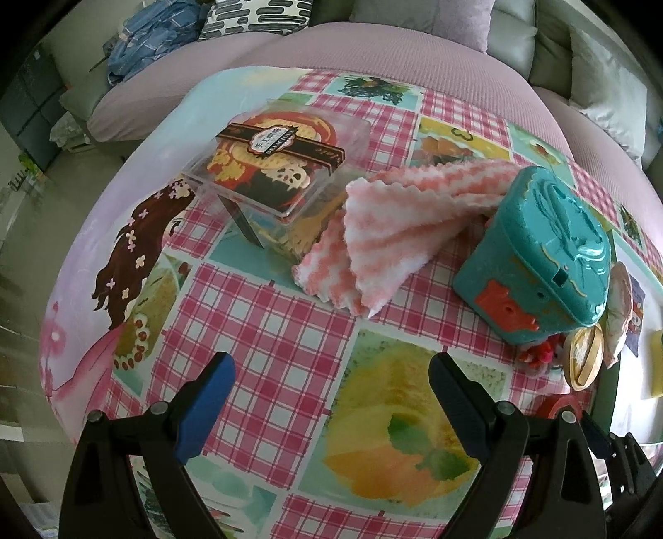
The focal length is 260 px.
point [206, 416]–point [468, 384] distance (centimeters): 10
spatial distance point [168, 372] to point [201, 268] (centimeters): 8
point [340, 95] depth value (centimeters): 25
point [340, 85] depth estimate (centimeters): 26
nearer item, point [206, 416] vs point [361, 366]: point [206, 416]
point [340, 95] → point [361, 366] length (centimeters): 30
point [168, 372] distance from lens (centimeters): 15
